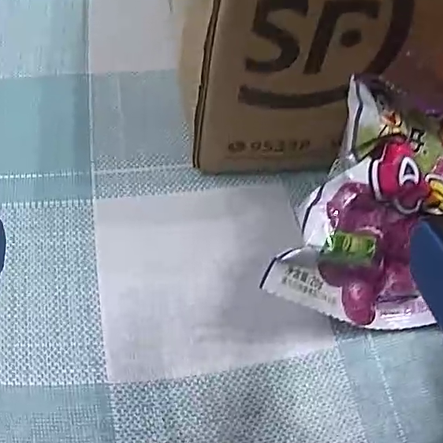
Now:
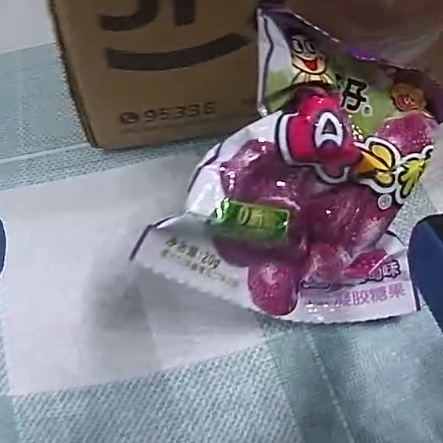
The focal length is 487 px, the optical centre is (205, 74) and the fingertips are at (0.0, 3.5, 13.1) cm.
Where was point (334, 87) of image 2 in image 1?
[407, 137]
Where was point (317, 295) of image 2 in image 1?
[390, 307]
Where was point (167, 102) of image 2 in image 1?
[272, 136]
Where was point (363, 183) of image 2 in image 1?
[430, 212]
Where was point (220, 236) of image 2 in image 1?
[324, 262]
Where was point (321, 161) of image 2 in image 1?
[400, 197]
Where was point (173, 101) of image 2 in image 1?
[276, 136]
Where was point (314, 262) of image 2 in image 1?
[389, 279]
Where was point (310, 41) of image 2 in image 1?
[387, 99]
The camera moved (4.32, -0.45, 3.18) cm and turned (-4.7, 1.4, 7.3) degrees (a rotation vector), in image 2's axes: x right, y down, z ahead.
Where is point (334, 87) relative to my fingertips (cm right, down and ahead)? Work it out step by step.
Same point in image 1: (407, 137)
Lens distortion: too large to triangulate
Depth ≈ 15.8 cm
Right of the camera = (x - centre x) * depth / focal length = (334 - 205) * 15.8 / 487 = 4.2 cm
Down from the camera = (y - centre y) * depth / focal length = (87 - 74) * 15.8 / 487 = 0.4 cm
Offset = (right, down, depth) - fingertips = (4.2, 0.4, 15.8) - (0.0, 3.5, 13.1) = (4.2, -3.1, 2.7) cm
Would the fingertips close on that exact spot? no
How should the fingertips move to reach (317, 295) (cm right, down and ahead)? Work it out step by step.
Same point in image 1: (390, 307)
Lens distortion: too large to triangulate
Depth ≈ 16.0 cm
Right of the camera ≈ 4.0 cm
Down from the camera ≈ 8.0 cm
Offset = (right, down, depth) - fingertips = (4.0, 8.0, 16.0) - (0.0, 3.5, 13.1) = (4.0, 4.5, 2.9) cm
Would the fingertips close on that exact spot? no
